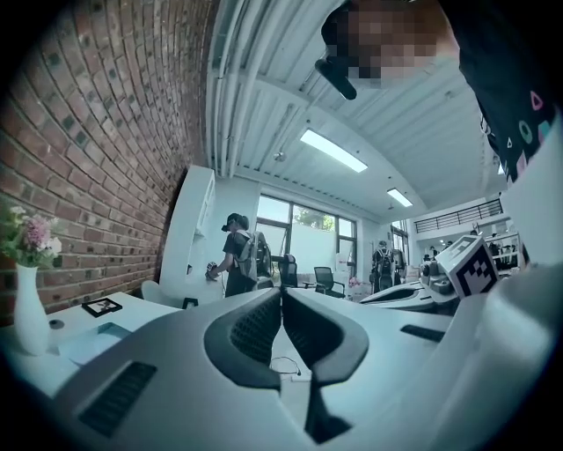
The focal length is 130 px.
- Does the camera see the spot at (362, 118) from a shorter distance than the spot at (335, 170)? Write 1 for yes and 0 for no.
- 1
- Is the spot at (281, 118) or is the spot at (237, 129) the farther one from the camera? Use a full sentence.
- Of the two, the spot at (281, 118) and the spot at (237, 129), the farther is the spot at (281, 118).
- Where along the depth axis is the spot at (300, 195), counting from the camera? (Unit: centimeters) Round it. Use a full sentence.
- Along the camera's viewing axis, the spot at (300, 195) is 350 cm out.
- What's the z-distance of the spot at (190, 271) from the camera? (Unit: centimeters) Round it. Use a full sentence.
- The spot at (190, 271) lies at roughly 145 cm from the camera.
